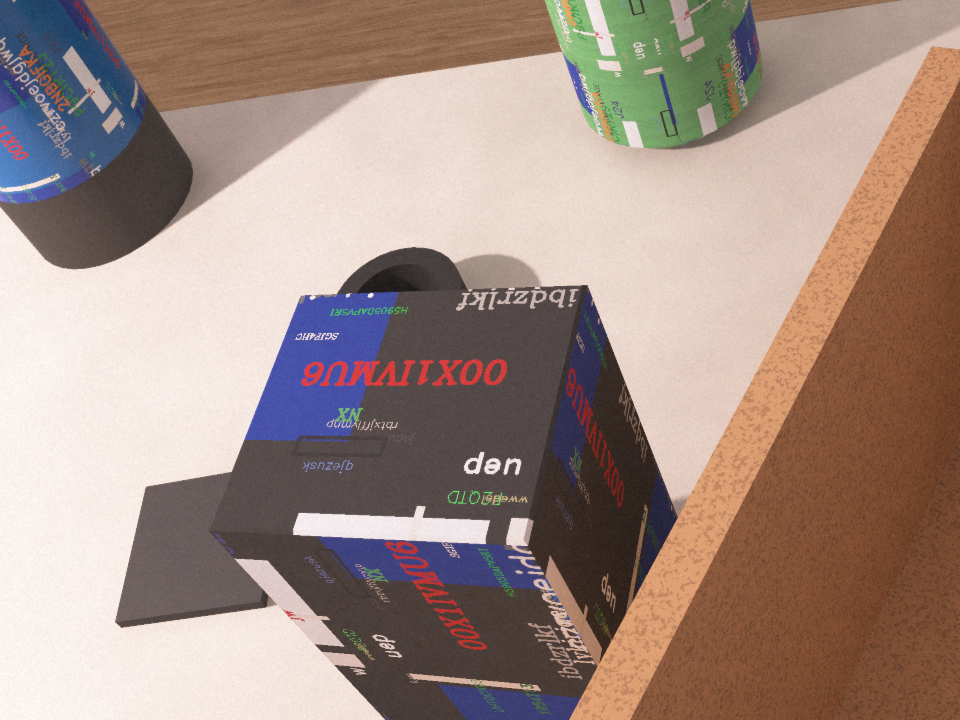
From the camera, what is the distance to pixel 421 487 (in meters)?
0.248

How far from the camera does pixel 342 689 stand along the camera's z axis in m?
0.366

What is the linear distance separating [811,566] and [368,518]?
0.309 ft

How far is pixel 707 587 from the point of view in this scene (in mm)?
219

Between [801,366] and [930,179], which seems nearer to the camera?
[801,366]

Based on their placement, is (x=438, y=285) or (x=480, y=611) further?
(x=438, y=285)

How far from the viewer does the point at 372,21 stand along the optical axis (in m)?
2.004

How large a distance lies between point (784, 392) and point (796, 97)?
9.84 inches

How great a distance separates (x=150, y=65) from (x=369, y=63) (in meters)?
0.438

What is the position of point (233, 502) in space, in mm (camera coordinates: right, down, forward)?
(-51, 29, 261)

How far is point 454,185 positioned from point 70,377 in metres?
0.166

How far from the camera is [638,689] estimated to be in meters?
0.208

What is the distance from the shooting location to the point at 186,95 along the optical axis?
6.707 feet

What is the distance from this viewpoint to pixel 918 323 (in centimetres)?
28.8

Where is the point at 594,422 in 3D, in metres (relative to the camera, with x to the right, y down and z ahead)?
(0.024, 0.013, 0.271)

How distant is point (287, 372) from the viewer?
279mm

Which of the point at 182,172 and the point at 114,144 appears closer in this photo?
the point at 114,144
